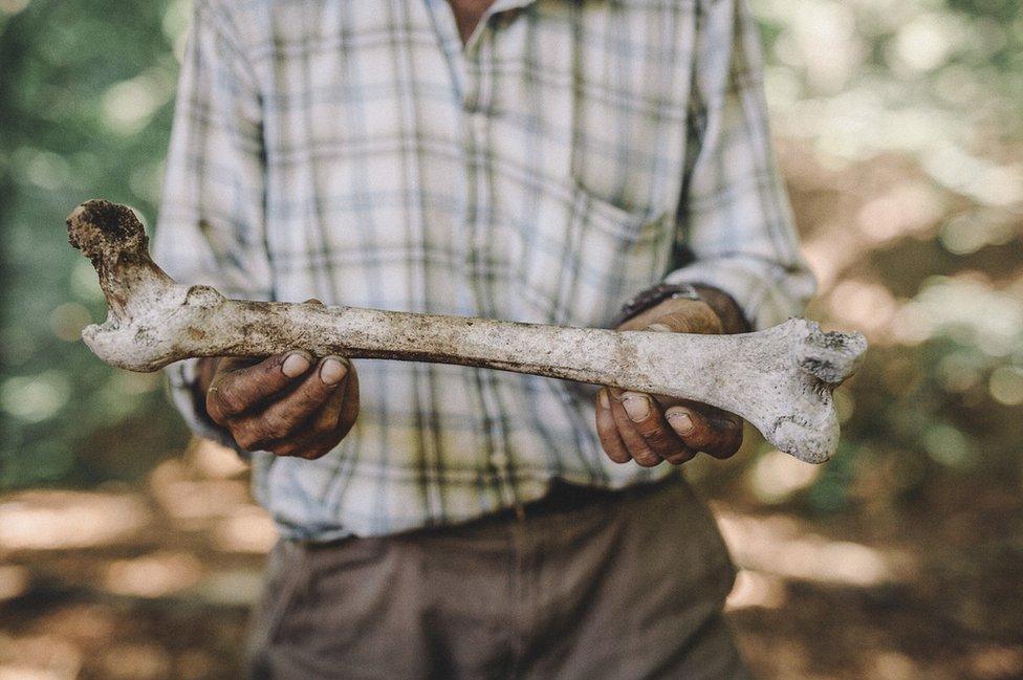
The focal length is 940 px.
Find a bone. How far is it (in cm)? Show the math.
Location: (595, 356)
Edges: (105, 293), (841, 381)
Size in the image = √((841 − 105)² + (381 − 293)²) = 741 px
Real size ≈ 44.0 cm
Depth = focal length × real size ÷ size in the image = 940 × 44.0 ÷ 741 = 55.8 cm
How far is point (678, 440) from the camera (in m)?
0.580
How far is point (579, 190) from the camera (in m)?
0.700
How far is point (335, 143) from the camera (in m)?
0.683
